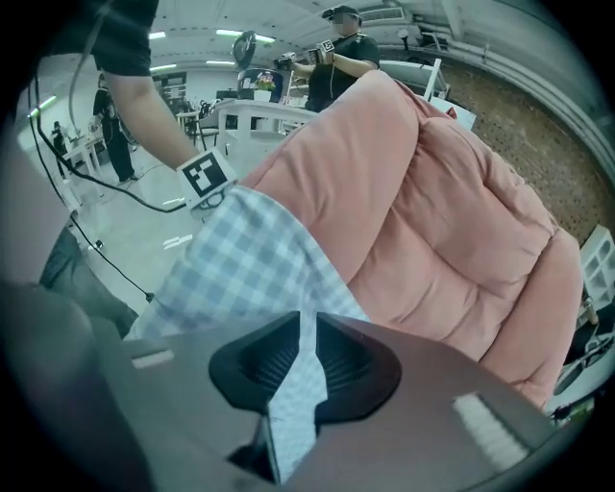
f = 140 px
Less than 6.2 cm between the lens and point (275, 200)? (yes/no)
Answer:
no
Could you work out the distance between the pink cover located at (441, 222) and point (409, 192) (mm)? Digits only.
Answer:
69
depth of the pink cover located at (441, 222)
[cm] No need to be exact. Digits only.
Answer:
18
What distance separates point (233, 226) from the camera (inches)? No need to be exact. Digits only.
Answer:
4
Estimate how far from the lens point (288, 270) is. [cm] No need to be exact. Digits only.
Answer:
13
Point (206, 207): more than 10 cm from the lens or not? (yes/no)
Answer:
yes
